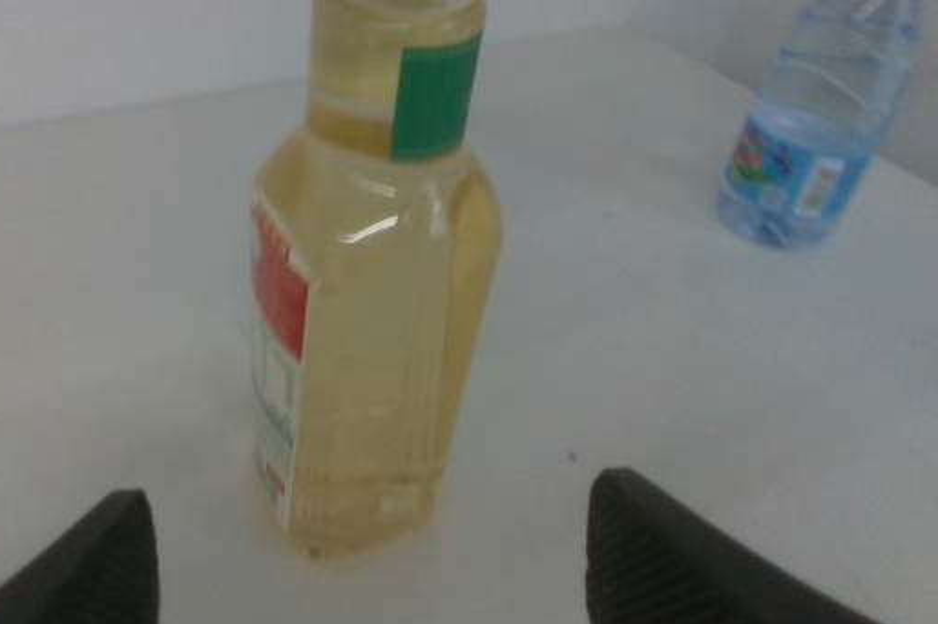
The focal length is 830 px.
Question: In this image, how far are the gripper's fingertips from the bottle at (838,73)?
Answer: It measures 37.8 cm.

